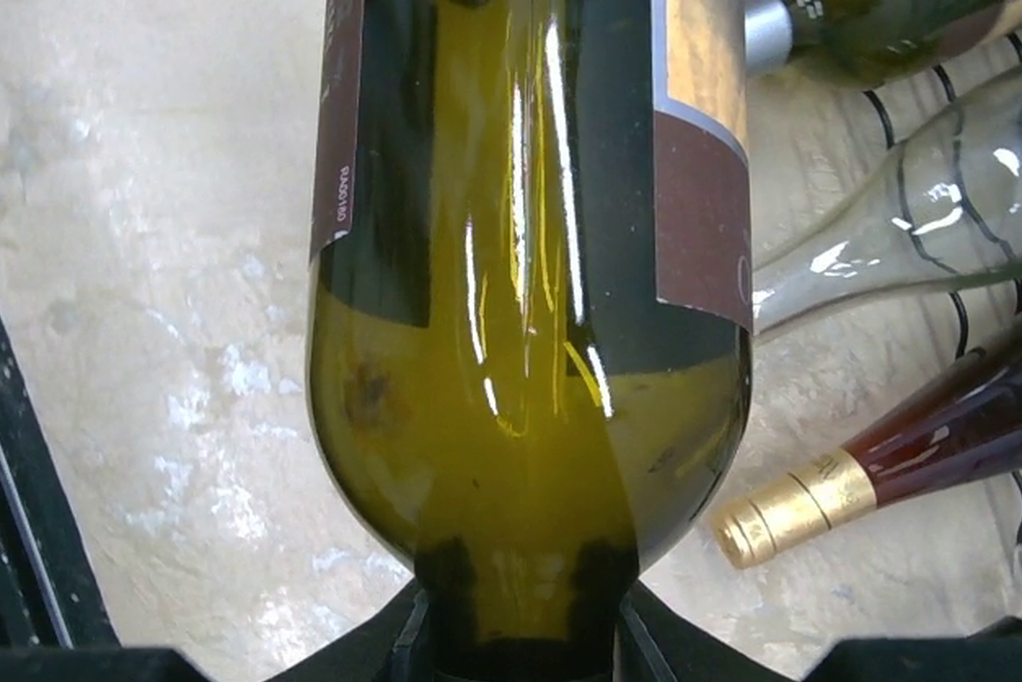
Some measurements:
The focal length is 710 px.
If each half of the frame held a separate inventory, which half's inventory, left or right, would be missing the gold cap at x=820, y=496? Answer: left
Sweeping your gaze from the left side of the picture, which of the gold cap at x=820, y=496 or the wine bottle at x=532, y=302 would you notice later? Answer: the gold cap
In pixel coordinates where y counts downward from the top row, which of the wine bottle at x=532, y=302 or the gold cap at x=820, y=496 has the smaller y value? Answer: the wine bottle
At a constant speed, which of the wine bottle at x=532, y=302 or the gold cap at x=820, y=496 would the camera reach sooner if heading straight for it? Answer: the wine bottle
